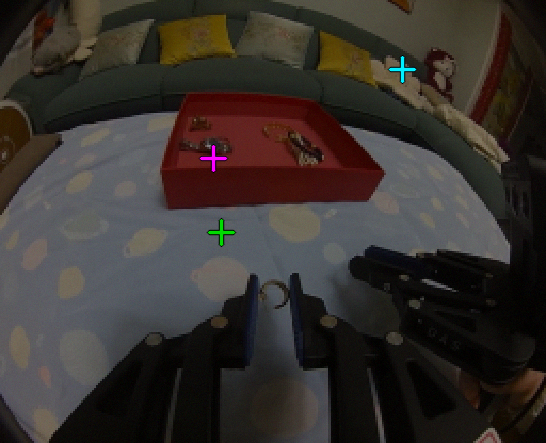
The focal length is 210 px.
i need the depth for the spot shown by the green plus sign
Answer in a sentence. The distance from the camera to the spot shown by the green plus sign is 19.1 centimeters.
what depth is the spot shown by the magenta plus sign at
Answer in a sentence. The camera is separated from the spot shown by the magenta plus sign by 26.3 centimeters.
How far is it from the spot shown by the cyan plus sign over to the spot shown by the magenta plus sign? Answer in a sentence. The vector from the spot shown by the cyan plus sign to the spot shown by the magenta plus sign has a length of 181.2 centimeters.
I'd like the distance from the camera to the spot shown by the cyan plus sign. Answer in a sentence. The range from the camera to the spot shown by the cyan plus sign is 115.7 centimeters.
